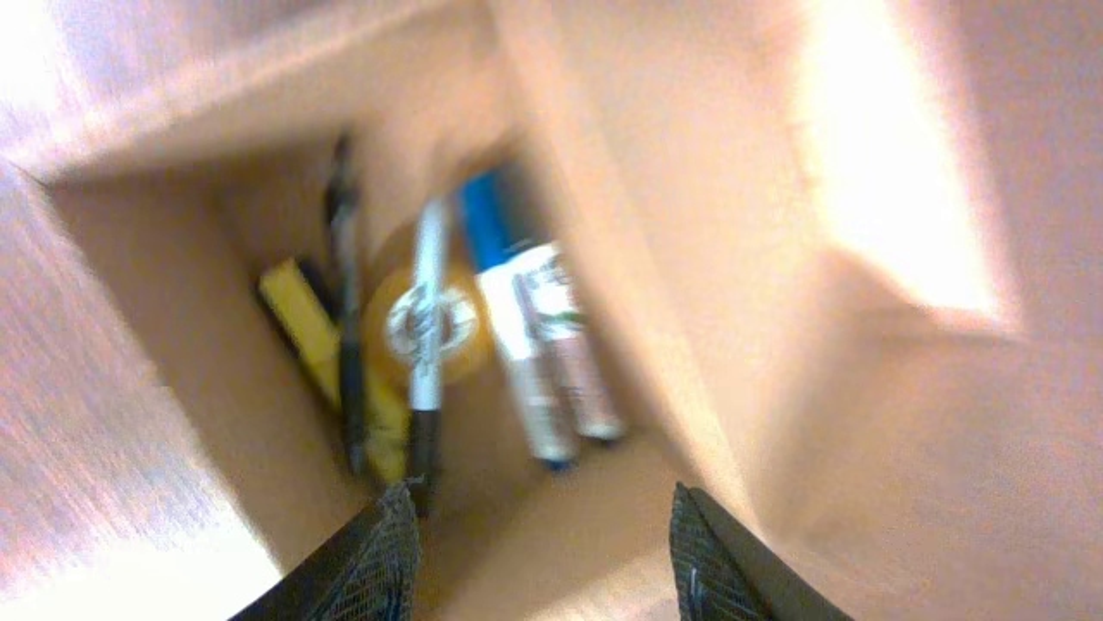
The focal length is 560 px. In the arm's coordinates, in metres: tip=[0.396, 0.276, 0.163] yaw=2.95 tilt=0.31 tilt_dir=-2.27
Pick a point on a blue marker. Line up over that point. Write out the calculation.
Blue marker: pixel (507, 297)
Where the gripper would land: (494, 332)
Offset right in the picture ≈ 0.006 m
Offset up in the picture ≈ 0.015 m
Picture right, in the arm's axes = (cos(yaw), sin(yaw)) = (cos(2.95), sin(2.95)) = (-0.982, 0.190)
Picture up, in the arm's axes = (-sin(yaw), cos(yaw)) = (-0.190, -0.982)
Move = offset right × picture right + offset up × picture up = 0.006 × (-0.982, 0.190) + 0.015 × (-0.190, -0.982) = (-0.009, -0.014) m
New position = tip + move = (0.396, 0.276) + (-0.009, -0.014) = (0.387, 0.262) m
Distance to move = √((-0.009)² + (-0.014)²) = 0.017 m
Already lined up (within 0.02 m)? 0.017 < 0.02, so yes
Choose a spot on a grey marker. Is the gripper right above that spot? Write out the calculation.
Grey marker: pixel (578, 373)
Where the gripper would land: (494, 332)
Offset right in the picture ≈ 0.040 m
Offset up in the picture ≈ -0.024 m
Picture right, in the arm's axes = (cos(yaw), sin(yaw)) = (cos(2.95), sin(2.95)) = (-0.982, 0.190)
Picture up, in the arm's axes = (-sin(yaw), cos(yaw)) = (-0.190, -0.982)
Move = offset right × picture right + offset up × picture up = 0.040 × (-0.982, 0.190) + (-0.024) × (-0.190, -0.982) = (-0.035, 0.031) m
New position = tip + move = (0.396, 0.276) + (-0.035, 0.031) = (0.361, 0.307) m
Distance to move = √((-0.035)² + 0.031²) = 0.047 m
Lined up (within 0.02 m)? 0.047 ≥ 0.02, so no
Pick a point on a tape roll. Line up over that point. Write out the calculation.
Tape roll: pixel (459, 321)
Where the gripper would land: (494, 332)
Offset right in the picture ≈ -0.015 m
Offset up in the picture ≈ 0.005 m
Picture right, in the arm's axes = (cos(yaw), sin(yaw)) = (cos(2.95), sin(2.95)) = (-0.982, 0.190)
Picture up, in the arm's axes = (-sin(yaw), cos(yaw)) = (-0.190, -0.982)
Move = offset right × picture right + offset up × picture up = -0.015 × (-0.982, 0.190) + 0.005 × (-0.190, -0.982) = (0.014, -0.008) m
New position = tip + move = (0.396, 0.276) + (0.014, -0.008) = (0.410, 0.268) m
Distance to move = √(0.014² + (-0.008)²) = 0.016 m
Already lined up (within 0.02 m)? 0.016 < 0.02, so yes
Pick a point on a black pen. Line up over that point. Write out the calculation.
Black pen: pixel (345, 295)
Where the gripper would land: (494, 332)
Offset right in the picture ≈ -0.063 m
Offset up in the picture ≈ 0.017 m
Picture right, in the arm's axes = (cos(yaw), sin(yaw)) = (cos(2.95), sin(2.95)) = (-0.982, 0.190)
Picture up, in the arm's axes = (-sin(yaw), cos(yaw)) = (-0.190, -0.982)
Move = offset right × picture right + offset up × picture up = -0.063 × (-0.982, 0.190) + 0.017 × (-0.190, -0.982) = (0.059, -0.029) m
New position = tip + move = (0.396, 0.276) + (0.059, -0.029) = (0.455, 0.247) m
Distance to move = √(0.059² + (-0.029)²) = 0.066 m
Already lined up (within 0.02 m)? 0.066 ≥ 0.02, so no
